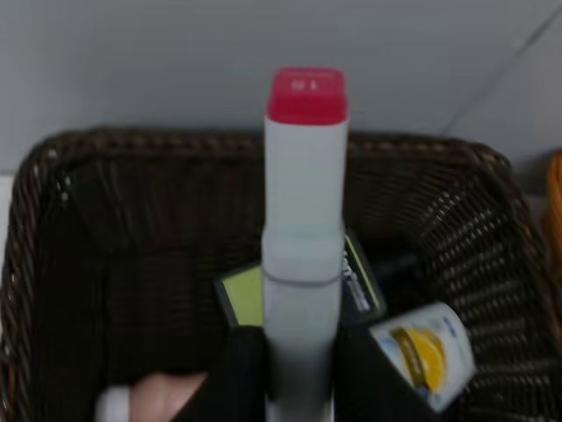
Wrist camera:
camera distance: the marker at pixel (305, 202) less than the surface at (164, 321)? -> yes
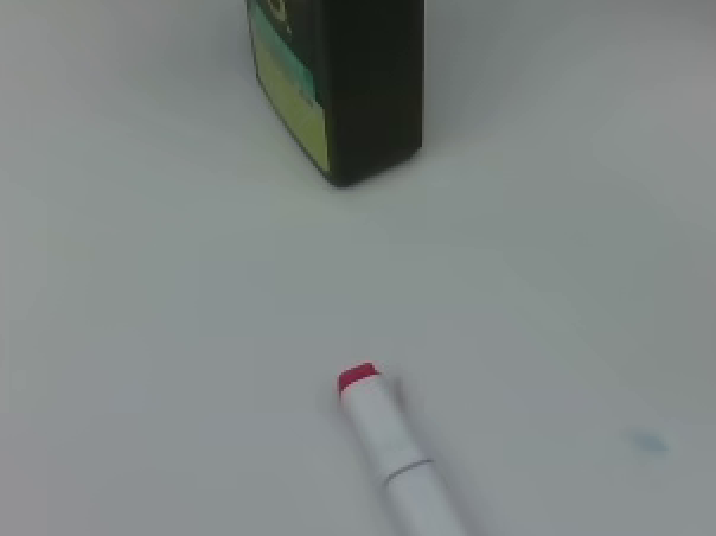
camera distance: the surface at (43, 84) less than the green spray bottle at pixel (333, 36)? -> no
